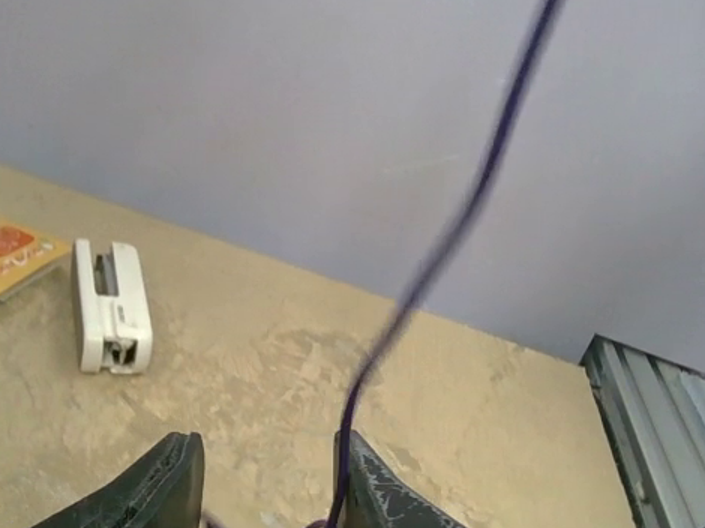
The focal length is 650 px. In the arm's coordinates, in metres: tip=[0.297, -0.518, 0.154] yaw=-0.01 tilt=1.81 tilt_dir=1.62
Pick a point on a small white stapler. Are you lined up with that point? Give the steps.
Small white stapler: pixel (110, 300)
Where the gripper would land if lowered straight down: below the image
Gap right in the image ≈ -0.074 m
Gap up in the image ≈ 0.204 m
Image right, in the arm's axes = (cos(yaw), sin(yaw)) = (cos(-0.01), sin(-0.01)) = (1.000, -0.010)
Image up, in the arm's axes = (-sin(yaw), cos(yaw)) = (0.010, 1.000)
Move = gap right × image right + gap up × image up = -0.074 × (1.000, -0.010) + 0.204 × (0.010, 1.000) = (-0.072, 0.205) m
Goal = tip + move = (0.297, -0.518) + (-0.072, 0.205) = (0.225, -0.313) m
Distance to move = √((-0.072)² + 0.205²) = 0.217 m
Lined up (within 0.02 m)? 0.217 ≥ 0.02, so no
